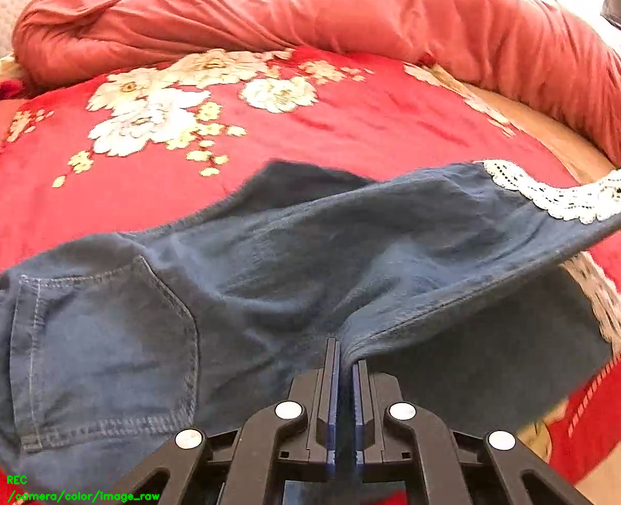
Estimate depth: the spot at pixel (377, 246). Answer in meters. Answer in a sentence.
The spot at pixel (377, 246) is at a depth of 0.192 m.

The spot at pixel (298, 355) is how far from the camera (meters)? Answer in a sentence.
The estimated depth of the spot at pixel (298, 355) from the camera is 0.147 m.

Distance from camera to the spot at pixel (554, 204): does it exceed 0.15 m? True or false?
true

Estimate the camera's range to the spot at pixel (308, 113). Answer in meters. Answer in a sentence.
The spot at pixel (308, 113) has a depth from the camera of 0.363 m.

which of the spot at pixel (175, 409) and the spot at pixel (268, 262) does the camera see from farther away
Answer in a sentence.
Comparing how far the spot at pixel (175, 409) and the spot at pixel (268, 262) are from the camera, the farther is the spot at pixel (268, 262).

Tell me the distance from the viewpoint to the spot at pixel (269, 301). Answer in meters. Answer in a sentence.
The estimated depth of the spot at pixel (269, 301) from the camera is 0.164 m.

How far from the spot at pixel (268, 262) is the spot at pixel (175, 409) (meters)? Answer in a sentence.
The real-world distance between the spot at pixel (175, 409) and the spot at pixel (268, 262) is approximately 0.094 m.

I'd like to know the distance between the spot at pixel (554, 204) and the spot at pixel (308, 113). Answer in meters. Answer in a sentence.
The spot at pixel (308, 113) lies at a distance from the spot at pixel (554, 204) of about 0.288 m.

